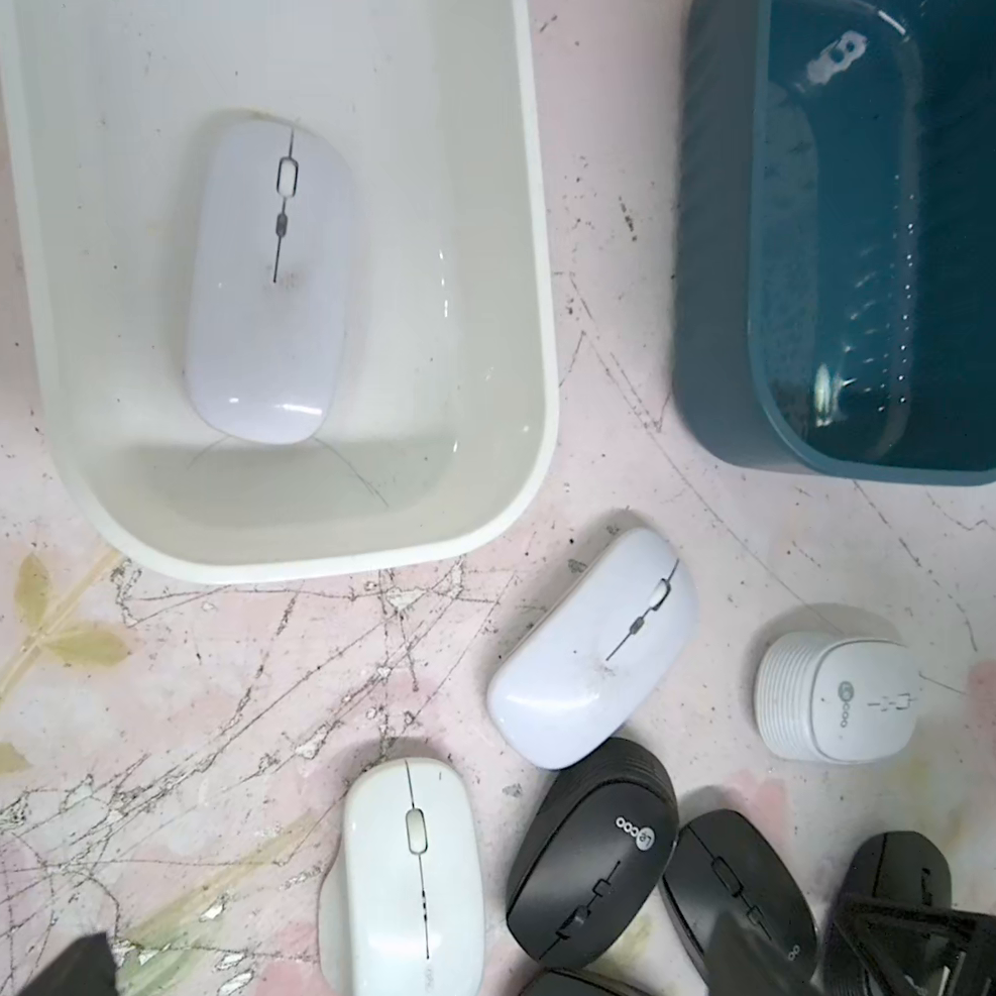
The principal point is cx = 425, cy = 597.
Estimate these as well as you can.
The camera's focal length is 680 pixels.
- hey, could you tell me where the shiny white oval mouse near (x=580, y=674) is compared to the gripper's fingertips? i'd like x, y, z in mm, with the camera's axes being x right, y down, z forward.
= (70, -17, 192)
